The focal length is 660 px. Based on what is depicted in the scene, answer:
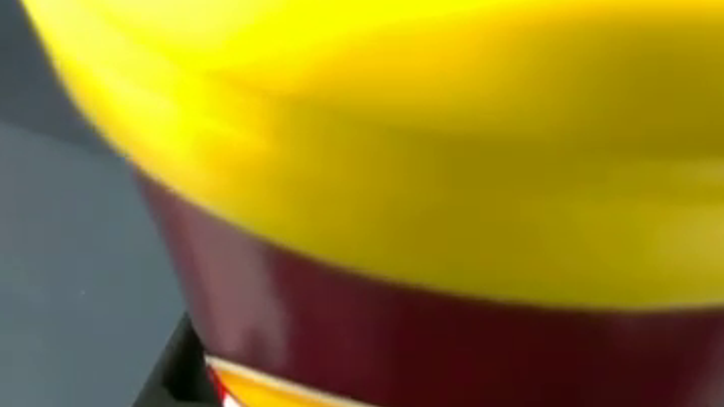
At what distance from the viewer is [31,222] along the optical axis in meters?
0.272

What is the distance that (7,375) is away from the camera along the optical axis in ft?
0.747

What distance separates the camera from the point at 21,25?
352mm

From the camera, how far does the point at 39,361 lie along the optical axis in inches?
9.16

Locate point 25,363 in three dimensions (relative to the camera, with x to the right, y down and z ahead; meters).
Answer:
(-0.119, 0.057, 0.232)

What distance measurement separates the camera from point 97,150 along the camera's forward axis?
0.989ft

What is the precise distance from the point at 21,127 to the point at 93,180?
0.161 feet

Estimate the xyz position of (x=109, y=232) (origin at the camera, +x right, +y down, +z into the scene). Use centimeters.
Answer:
(-10.3, 1.2, 27.3)

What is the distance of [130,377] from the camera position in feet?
0.762

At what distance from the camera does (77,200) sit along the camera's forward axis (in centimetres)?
28.1

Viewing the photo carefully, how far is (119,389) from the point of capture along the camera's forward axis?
0.229 meters

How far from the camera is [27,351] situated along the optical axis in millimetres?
235

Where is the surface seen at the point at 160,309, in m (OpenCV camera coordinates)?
(-0.076, 0.041, 0.251)
